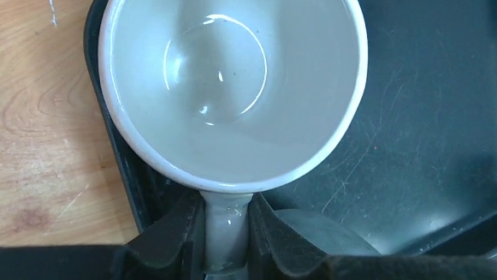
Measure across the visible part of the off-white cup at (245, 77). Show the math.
True size ≈ 8.3 cm
Edges: (131, 147), (360, 7)
Apparent size = √((360 − 131)² + (147 − 7)²) = 268 px
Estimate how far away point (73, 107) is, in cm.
16.2
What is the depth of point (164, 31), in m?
0.127
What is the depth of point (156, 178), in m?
0.176
